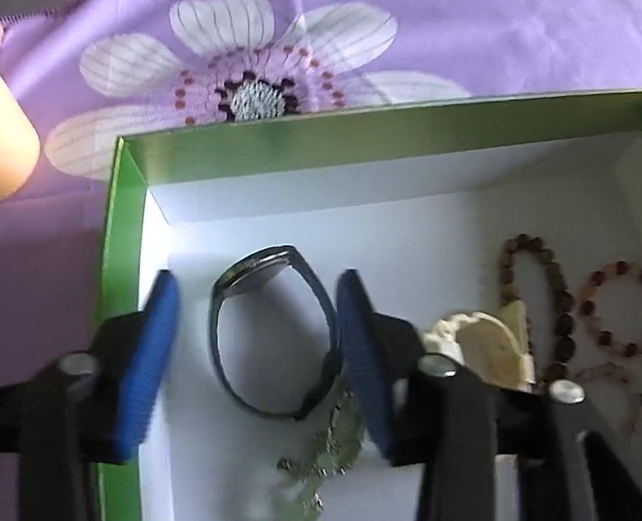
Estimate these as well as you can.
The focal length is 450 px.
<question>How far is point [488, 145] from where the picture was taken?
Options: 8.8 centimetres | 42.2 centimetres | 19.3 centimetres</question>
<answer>19.3 centimetres</answer>
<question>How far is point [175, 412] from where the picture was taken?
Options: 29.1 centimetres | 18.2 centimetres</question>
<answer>18.2 centimetres</answer>
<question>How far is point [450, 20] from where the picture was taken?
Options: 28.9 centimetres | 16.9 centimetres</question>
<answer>28.9 centimetres</answer>
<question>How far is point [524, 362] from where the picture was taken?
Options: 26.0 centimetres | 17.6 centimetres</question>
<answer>17.6 centimetres</answer>
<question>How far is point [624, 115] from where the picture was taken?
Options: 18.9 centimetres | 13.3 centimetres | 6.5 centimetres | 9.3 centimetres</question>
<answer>18.9 centimetres</answer>
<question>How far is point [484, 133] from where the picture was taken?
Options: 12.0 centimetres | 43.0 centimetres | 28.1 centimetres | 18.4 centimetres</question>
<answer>18.4 centimetres</answer>
